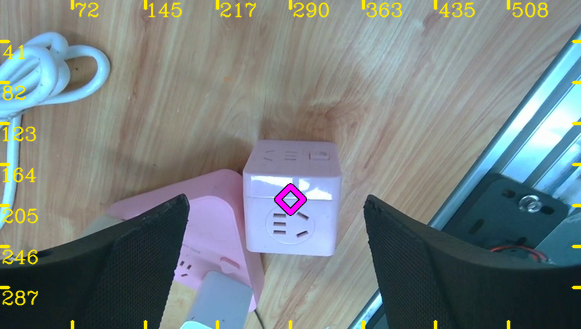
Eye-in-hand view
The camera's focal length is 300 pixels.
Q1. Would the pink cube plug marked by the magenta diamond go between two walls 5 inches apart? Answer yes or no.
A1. yes

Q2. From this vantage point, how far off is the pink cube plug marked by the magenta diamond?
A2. 6.9 inches

